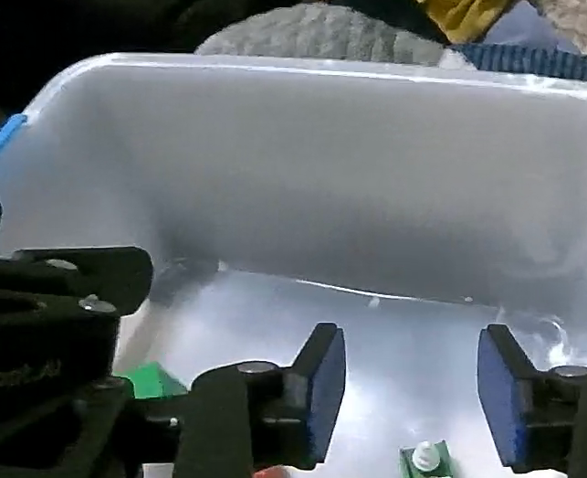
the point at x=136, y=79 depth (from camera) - 31 cm
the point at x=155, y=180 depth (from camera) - 35 cm
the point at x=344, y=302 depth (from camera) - 36 cm
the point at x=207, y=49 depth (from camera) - 37 cm
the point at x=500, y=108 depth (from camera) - 25 cm
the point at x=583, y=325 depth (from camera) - 30 cm
